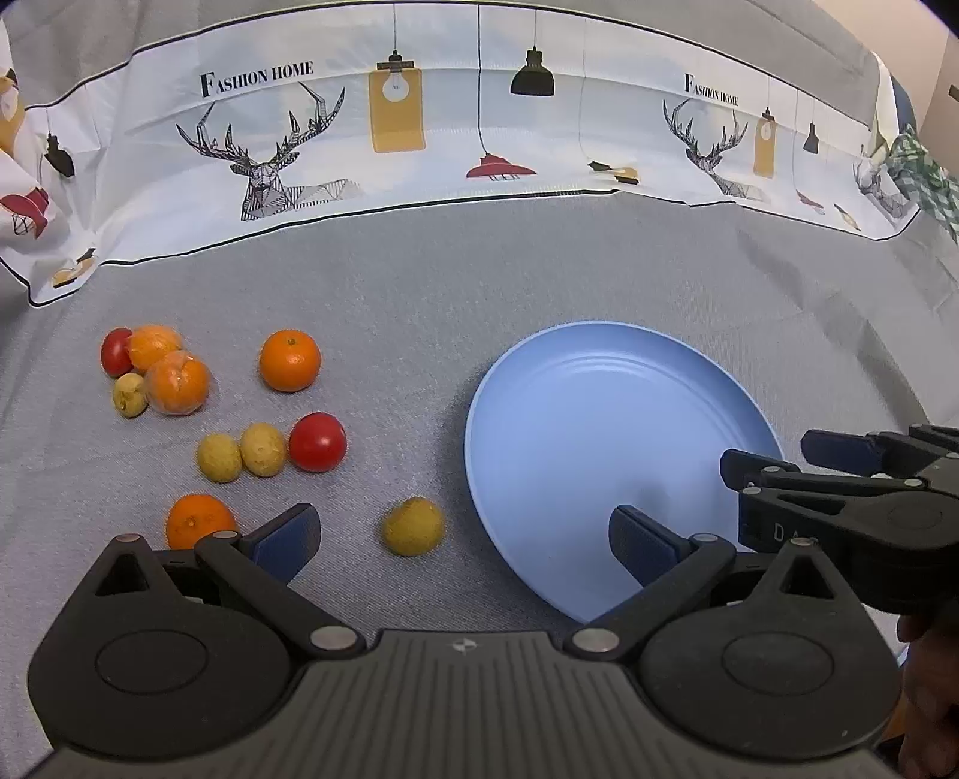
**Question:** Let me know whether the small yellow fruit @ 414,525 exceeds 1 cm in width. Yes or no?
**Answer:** yes

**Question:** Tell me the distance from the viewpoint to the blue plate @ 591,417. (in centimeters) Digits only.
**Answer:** 26.4

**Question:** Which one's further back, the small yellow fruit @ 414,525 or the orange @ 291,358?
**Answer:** orange

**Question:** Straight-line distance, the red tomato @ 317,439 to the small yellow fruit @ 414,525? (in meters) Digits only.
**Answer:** 0.068

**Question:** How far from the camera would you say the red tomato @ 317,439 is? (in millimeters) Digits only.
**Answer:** 220

